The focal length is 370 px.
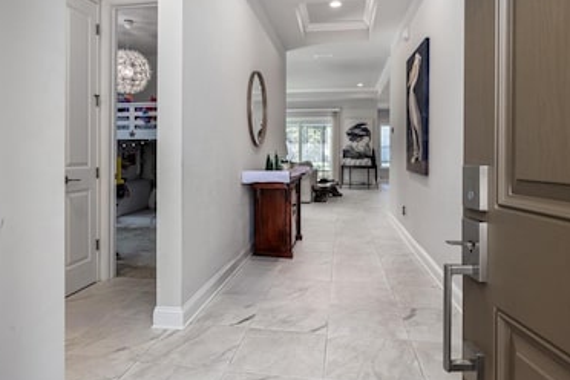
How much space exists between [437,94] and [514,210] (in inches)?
106

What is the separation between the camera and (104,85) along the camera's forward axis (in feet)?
10.4

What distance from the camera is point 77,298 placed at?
2940mm

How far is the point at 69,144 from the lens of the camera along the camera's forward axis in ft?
9.50

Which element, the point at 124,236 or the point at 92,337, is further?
the point at 124,236

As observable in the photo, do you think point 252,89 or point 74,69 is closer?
point 74,69

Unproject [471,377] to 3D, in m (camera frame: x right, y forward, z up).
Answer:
(0.36, 0.76, -0.36)

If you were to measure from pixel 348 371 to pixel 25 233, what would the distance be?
153 cm

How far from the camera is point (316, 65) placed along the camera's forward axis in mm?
7792

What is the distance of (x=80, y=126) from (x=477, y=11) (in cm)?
310

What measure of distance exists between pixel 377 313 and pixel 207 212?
1.38 meters

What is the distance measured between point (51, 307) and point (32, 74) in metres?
0.76

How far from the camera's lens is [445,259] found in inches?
115

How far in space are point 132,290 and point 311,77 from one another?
282 inches

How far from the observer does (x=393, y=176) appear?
19.5ft

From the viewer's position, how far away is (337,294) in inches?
116

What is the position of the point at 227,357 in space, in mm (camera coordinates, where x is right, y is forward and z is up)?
(-304, 2035, -867)

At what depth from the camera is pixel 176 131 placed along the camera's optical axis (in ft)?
7.52

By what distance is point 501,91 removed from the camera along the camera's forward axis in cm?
63

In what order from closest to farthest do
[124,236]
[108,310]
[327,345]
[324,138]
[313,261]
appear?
[327,345] < [108,310] < [313,261] < [124,236] < [324,138]

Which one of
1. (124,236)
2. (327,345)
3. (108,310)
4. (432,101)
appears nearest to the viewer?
(327,345)

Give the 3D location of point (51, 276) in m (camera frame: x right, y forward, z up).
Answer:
(-0.78, 1.27, -0.28)

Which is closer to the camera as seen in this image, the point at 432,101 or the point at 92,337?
the point at 92,337
